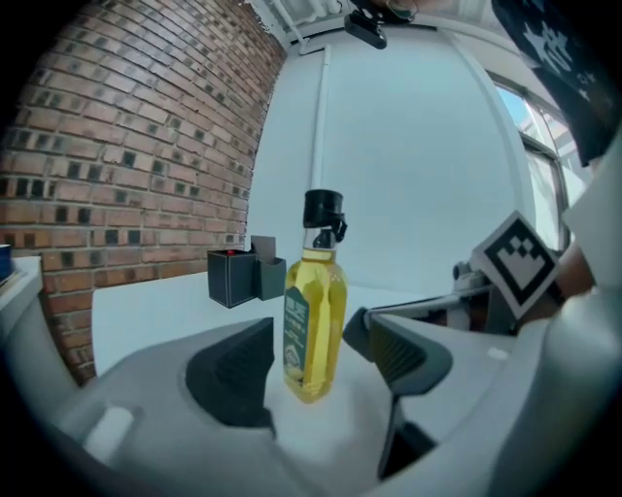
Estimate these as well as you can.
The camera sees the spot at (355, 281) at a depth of 53.7cm.
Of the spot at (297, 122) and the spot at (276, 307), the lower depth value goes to the spot at (276, 307).
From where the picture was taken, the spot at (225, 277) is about 26.6cm away.
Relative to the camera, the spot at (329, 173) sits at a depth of 56.5cm.
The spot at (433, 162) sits 42.0cm from the camera.
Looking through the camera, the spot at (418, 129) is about 42.8cm away.
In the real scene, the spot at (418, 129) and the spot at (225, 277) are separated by 81.8cm, point to point.
